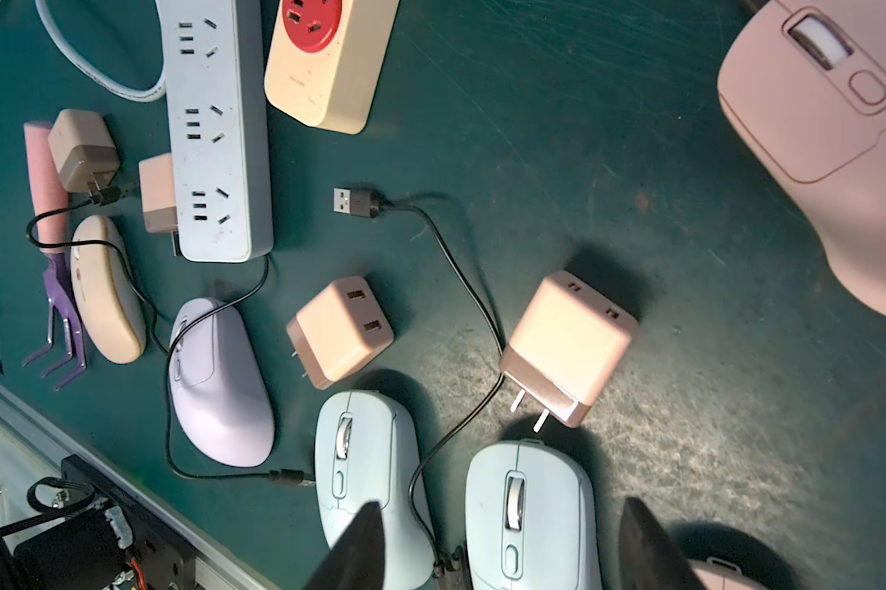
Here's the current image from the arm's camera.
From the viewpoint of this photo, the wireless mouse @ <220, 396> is 290 millimeters away.
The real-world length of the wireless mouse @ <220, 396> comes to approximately 90 millimeters.
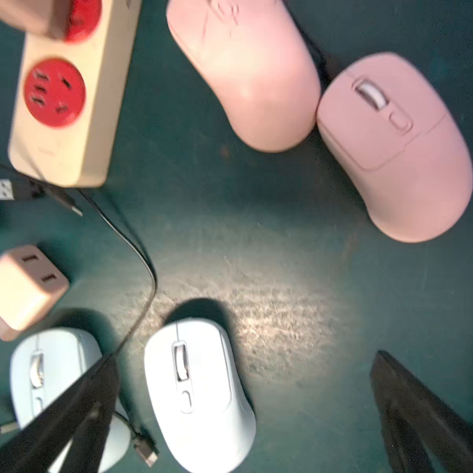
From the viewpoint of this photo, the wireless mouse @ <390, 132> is 144 millimeters away.
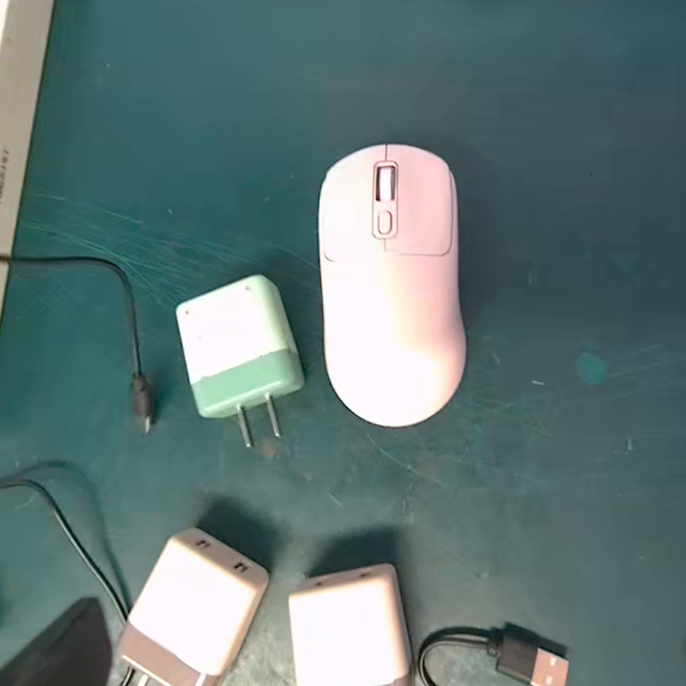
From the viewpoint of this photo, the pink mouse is 246 millimeters away.
